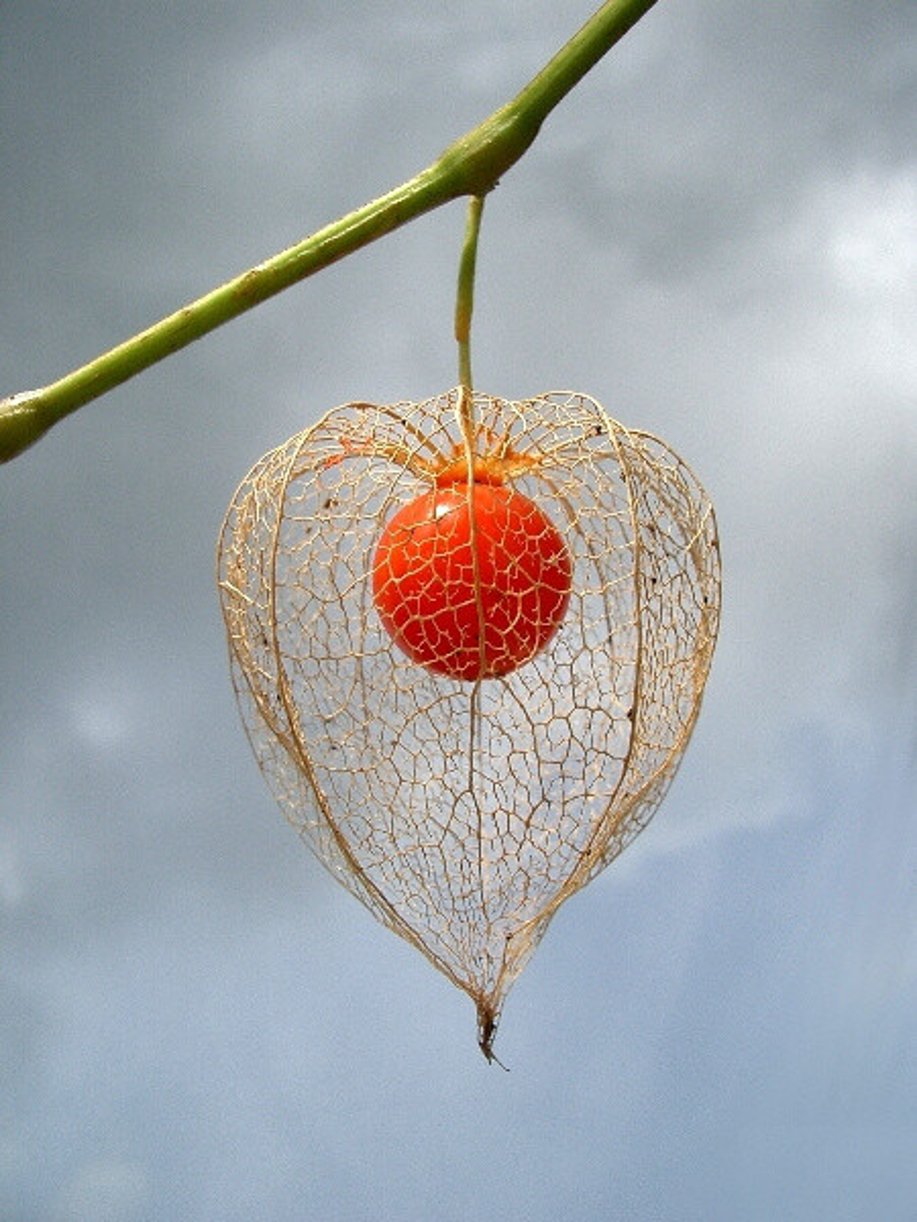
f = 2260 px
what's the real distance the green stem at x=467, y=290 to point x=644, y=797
3.9 centimetres
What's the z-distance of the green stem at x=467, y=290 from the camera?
15.6 centimetres
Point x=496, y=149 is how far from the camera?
14.2 centimetres
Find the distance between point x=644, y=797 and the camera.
16.3 centimetres
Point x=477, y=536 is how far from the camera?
15.8 centimetres
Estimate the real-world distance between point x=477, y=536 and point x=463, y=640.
0.7 centimetres
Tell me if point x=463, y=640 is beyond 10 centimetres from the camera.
yes
